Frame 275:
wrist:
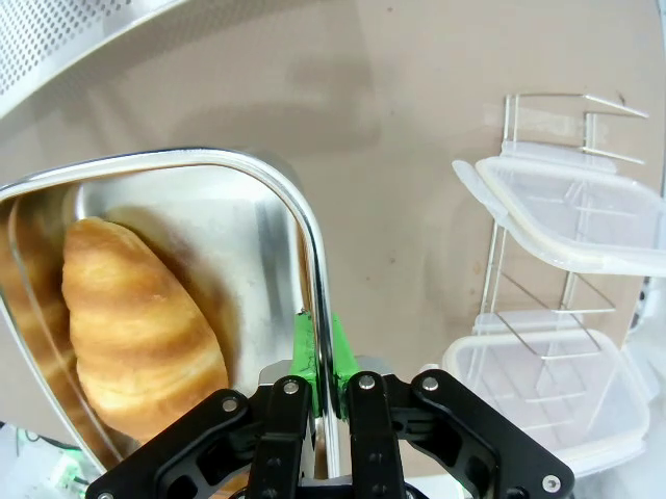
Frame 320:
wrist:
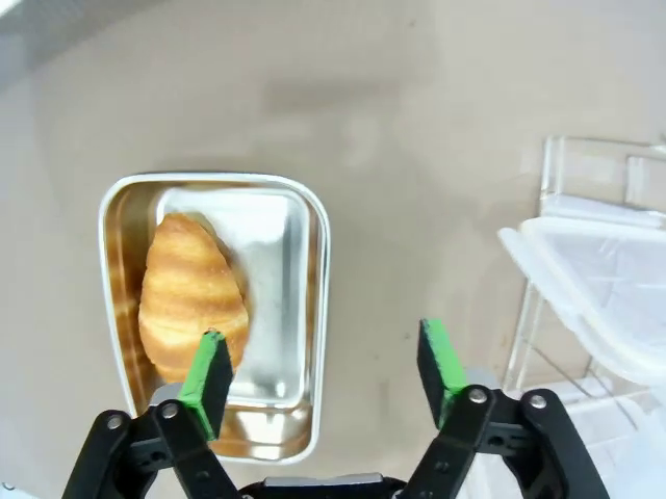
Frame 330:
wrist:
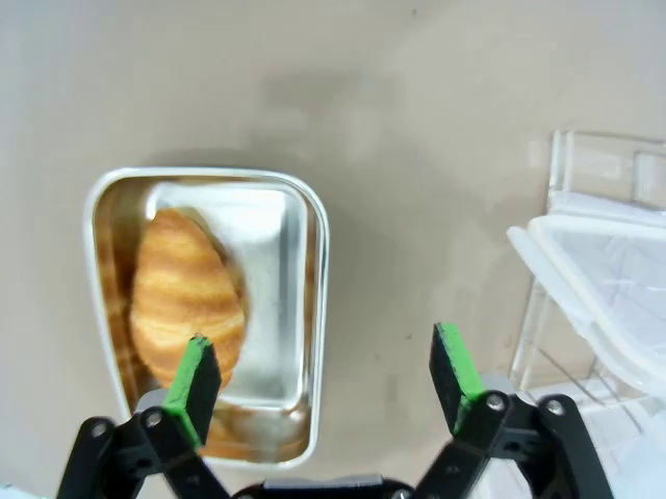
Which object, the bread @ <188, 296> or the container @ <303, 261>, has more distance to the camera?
The container

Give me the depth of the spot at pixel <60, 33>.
0.186 m

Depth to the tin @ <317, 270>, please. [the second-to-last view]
0.248 m

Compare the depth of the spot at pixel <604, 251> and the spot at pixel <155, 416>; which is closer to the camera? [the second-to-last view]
The spot at pixel <155, 416>

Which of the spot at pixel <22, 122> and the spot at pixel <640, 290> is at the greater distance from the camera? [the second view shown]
The spot at pixel <640, 290>

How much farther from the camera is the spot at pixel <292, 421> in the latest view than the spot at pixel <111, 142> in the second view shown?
0.043 m

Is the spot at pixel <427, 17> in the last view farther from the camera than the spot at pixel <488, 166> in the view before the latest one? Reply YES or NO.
NO

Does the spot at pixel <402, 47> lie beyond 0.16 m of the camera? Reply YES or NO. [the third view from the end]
YES

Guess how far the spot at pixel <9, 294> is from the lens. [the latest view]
0.245 m

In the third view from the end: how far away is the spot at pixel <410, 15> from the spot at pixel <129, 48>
0.238 m

